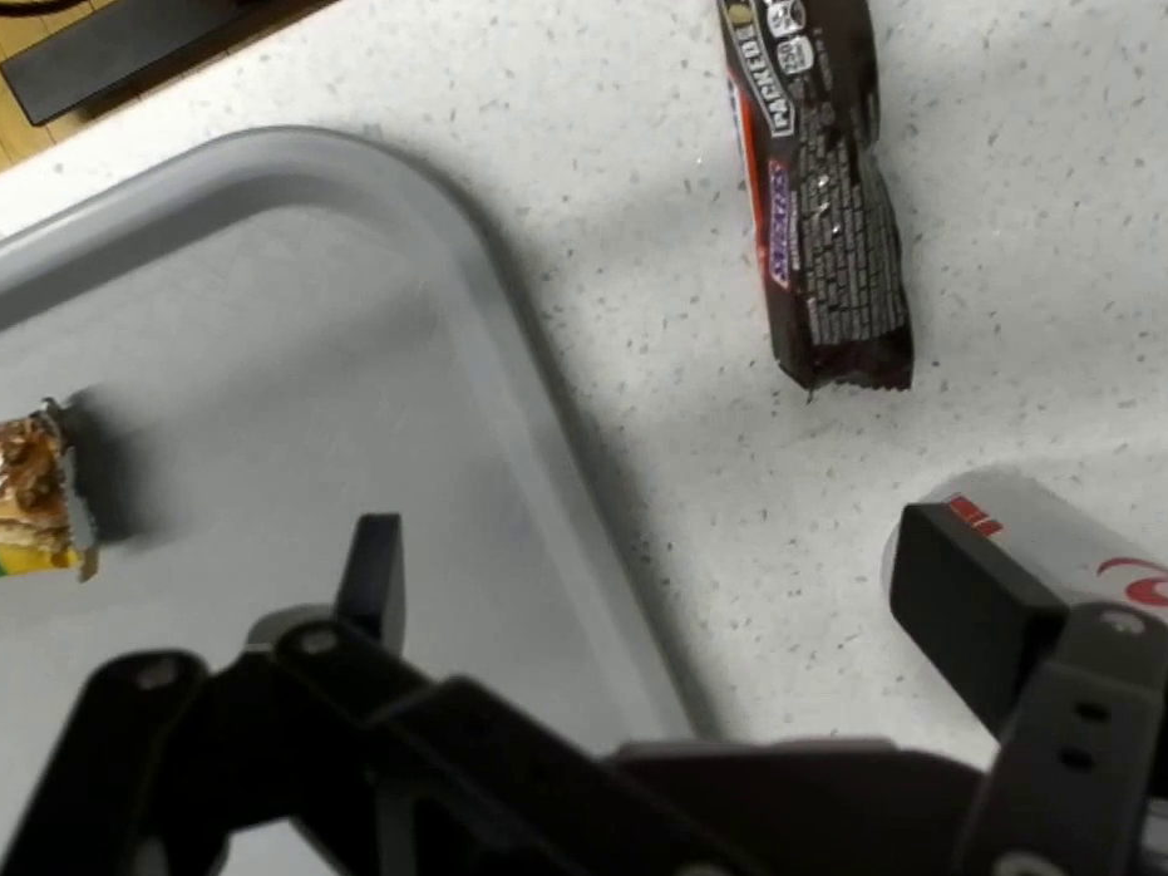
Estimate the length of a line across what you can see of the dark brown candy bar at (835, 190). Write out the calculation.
Real span ~ 3.1 cm
Endpoints: (753, 203), (883, 183)
Span in pixels = sqrt((883 - 753)**2 + (203 - 183)**2) = 132 px
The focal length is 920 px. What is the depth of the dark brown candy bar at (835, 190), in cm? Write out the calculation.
Depth = focal length * real span / span in pixels = 920 * 3.1 / 132 = 21.6 cm
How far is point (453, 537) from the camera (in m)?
0.279
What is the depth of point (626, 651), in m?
0.274
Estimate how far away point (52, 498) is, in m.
0.256
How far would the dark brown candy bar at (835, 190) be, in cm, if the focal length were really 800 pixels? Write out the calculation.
Depth = focal length * real span / span in pixels = 800 * 3.1 / 132 = 18.8 cm
